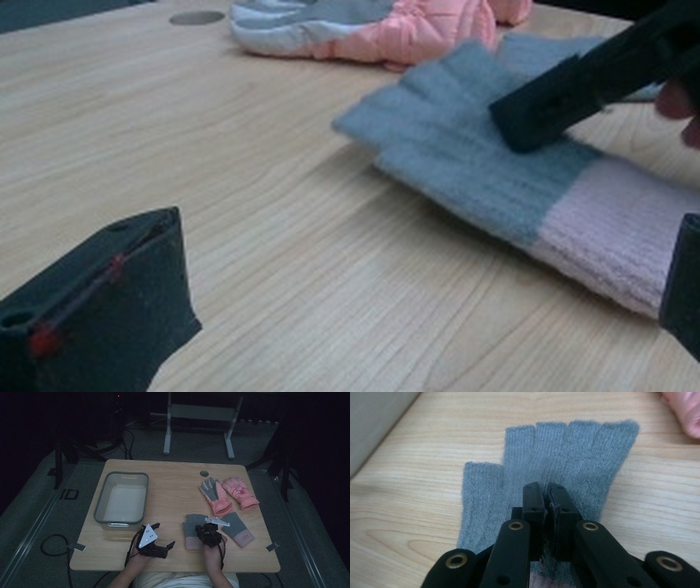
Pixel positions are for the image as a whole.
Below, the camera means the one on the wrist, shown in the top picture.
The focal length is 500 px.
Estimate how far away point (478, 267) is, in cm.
19.0
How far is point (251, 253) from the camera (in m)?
0.20
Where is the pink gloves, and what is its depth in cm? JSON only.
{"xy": [410, 1], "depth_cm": 34.1}
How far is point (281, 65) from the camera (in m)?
0.36
